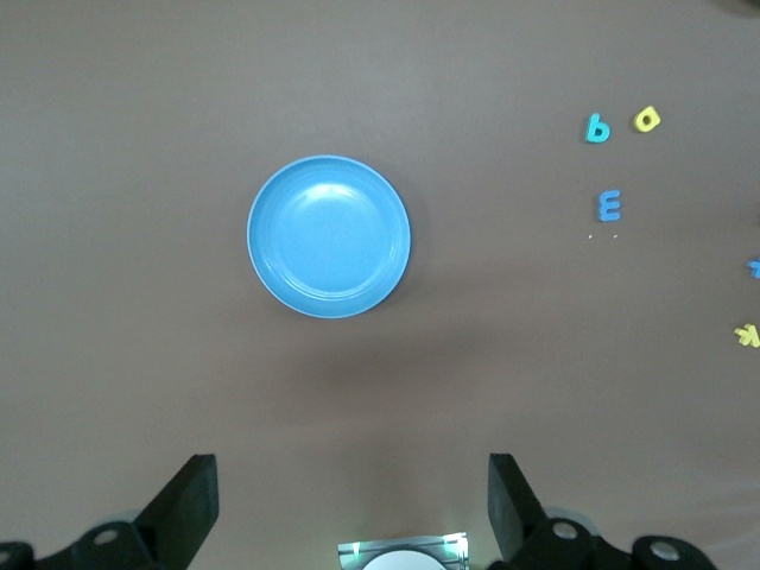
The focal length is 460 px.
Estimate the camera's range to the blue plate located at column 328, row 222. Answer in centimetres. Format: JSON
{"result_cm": 57.0}
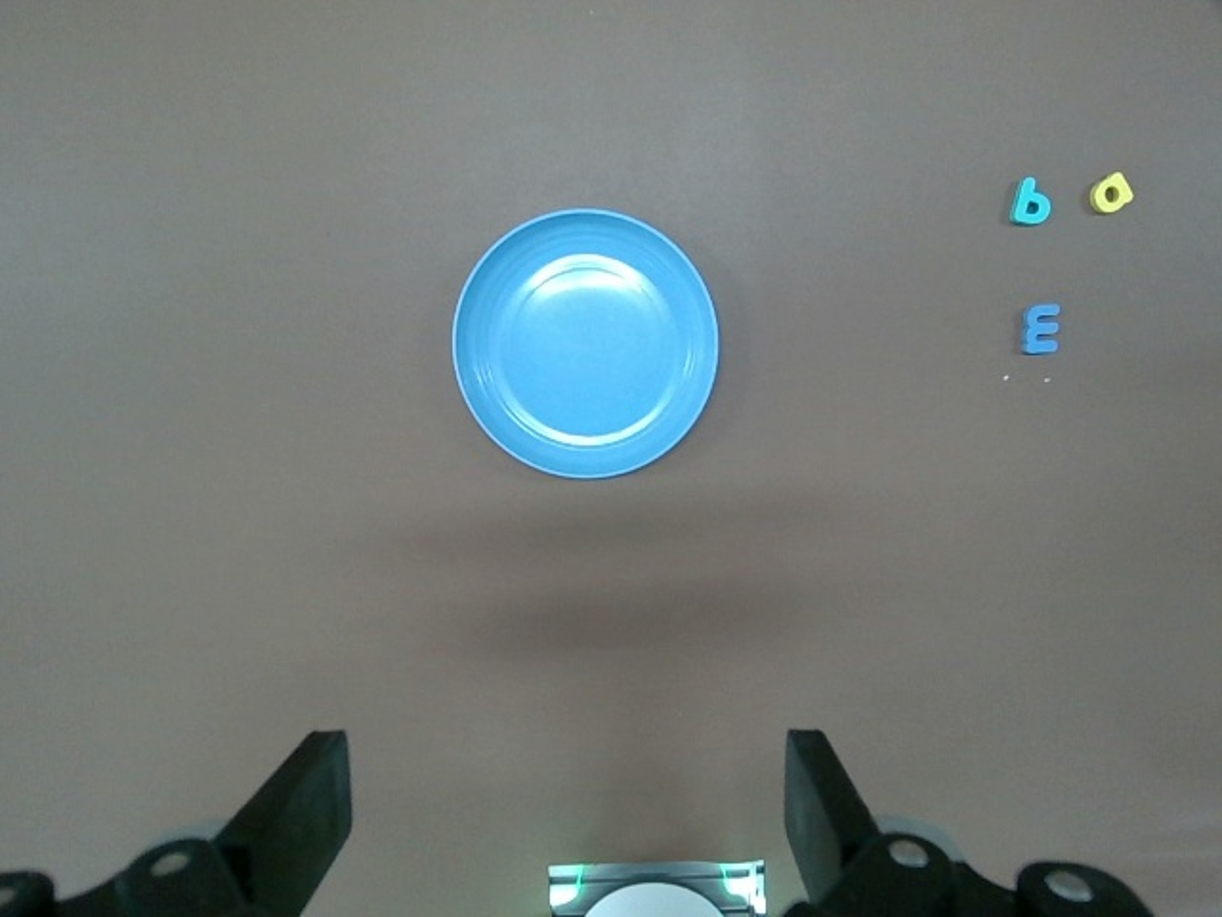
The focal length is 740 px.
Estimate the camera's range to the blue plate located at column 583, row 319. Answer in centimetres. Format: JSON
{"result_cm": 56.2}
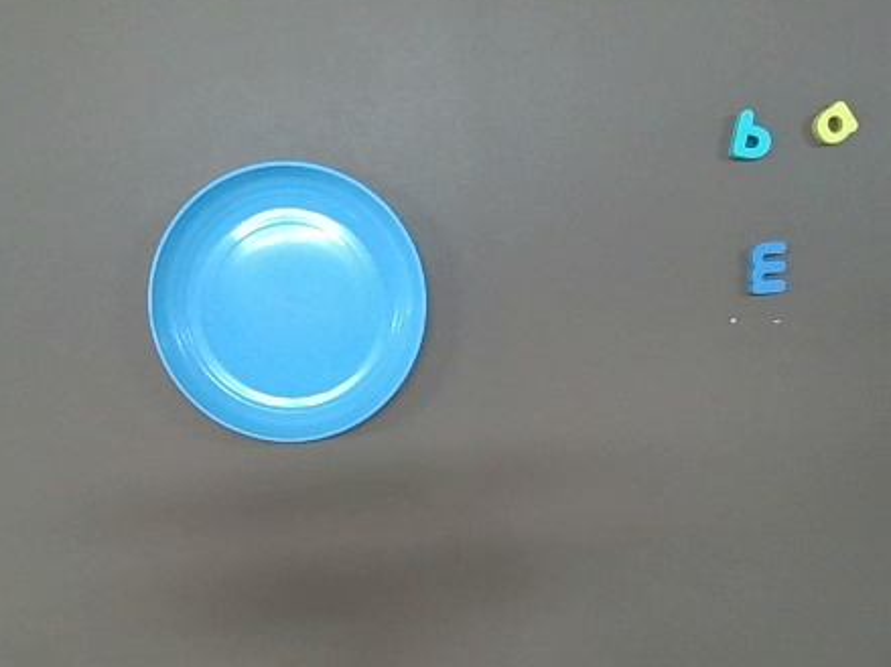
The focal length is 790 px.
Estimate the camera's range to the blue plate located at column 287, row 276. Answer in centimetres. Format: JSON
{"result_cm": 57.2}
